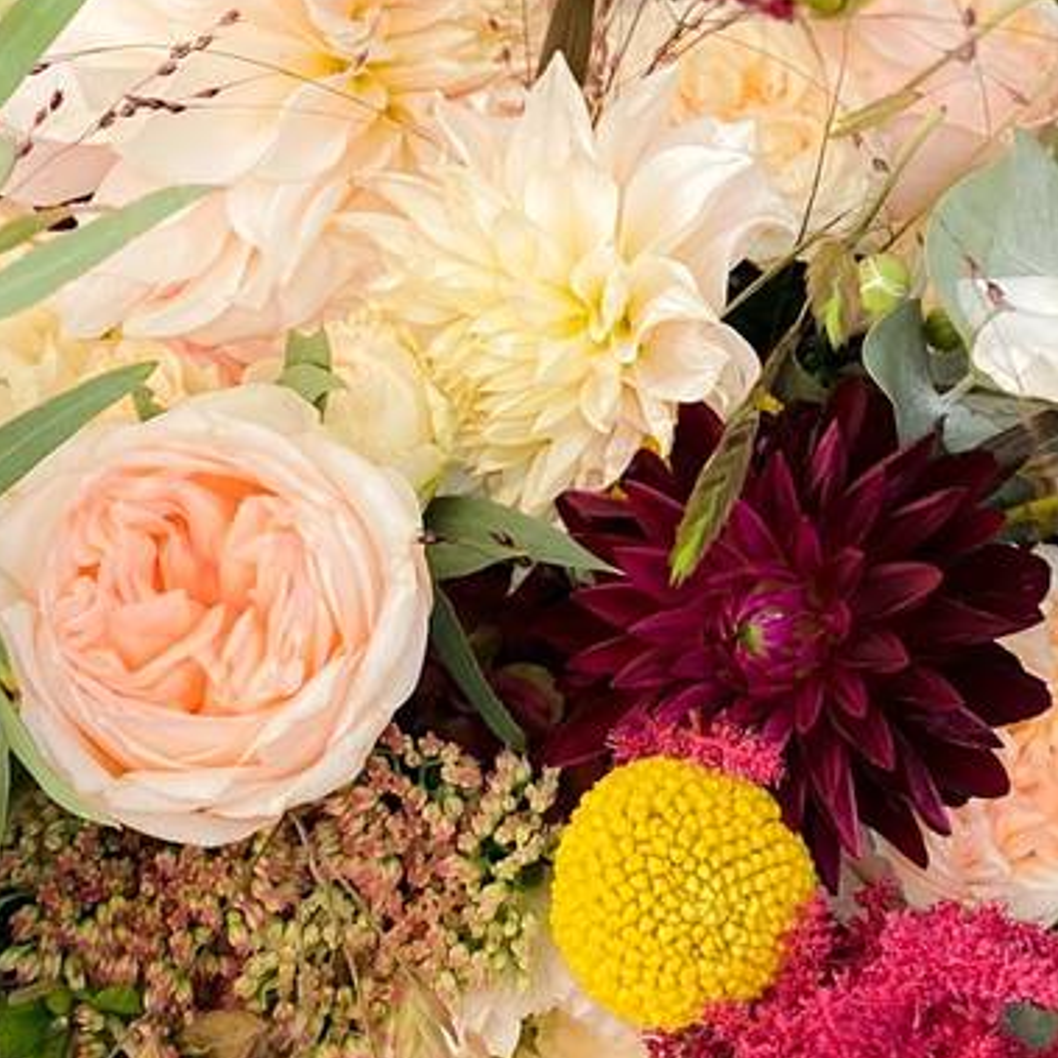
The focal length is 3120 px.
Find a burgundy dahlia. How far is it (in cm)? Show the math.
Pixel: (813, 621)
Opposite edges: (568, 526), (1048, 693)
Apparent size = √((1048 − 568)² + (693 − 526)²) = 508 px
Real size ≈ 8.5 cm
Distance = focal length × real size / apparent size = 3120 × 8.5 / 508 = 52.2 cm
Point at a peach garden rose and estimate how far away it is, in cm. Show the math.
Pixel: (207, 609)
Opposite edges: (23, 710), (414, 498)
Apparent size = √((414 − 23)² + (710 − 498)²) = 445 px
Real size ≈ 7.1 cm
Distance = focal length × real size / apparent size = 3120 × 7.1 / 445 = 49.8 cm
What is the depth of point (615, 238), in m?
0.51
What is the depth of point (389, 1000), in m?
0.52
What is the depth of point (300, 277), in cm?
53.1
